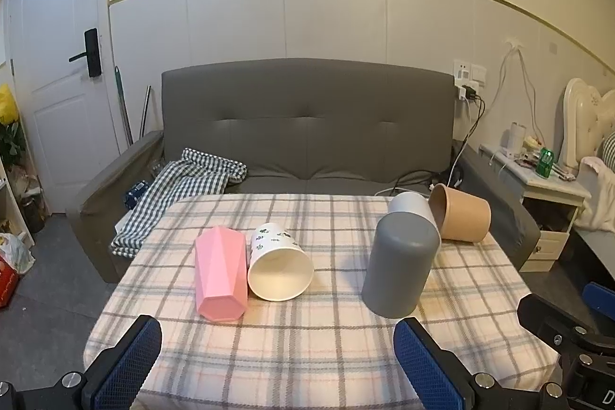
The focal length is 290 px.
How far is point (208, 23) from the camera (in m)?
0.910
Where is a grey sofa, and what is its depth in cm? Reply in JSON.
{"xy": [306, 141], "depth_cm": 101.9}
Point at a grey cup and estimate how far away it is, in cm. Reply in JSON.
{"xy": [401, 266], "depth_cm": 26.0}
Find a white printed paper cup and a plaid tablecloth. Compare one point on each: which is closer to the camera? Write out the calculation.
White printed paper cup: pixel (280, 261), depth ≈ 31.6 cm
Plaid tablecloth: pixel (325, 339), depth ≈ 28.2 cm
Compare the depths: 28.2 < 31.6
Answer: plaid tablecloth
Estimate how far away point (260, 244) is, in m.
0.325
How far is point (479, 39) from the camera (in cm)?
76.7
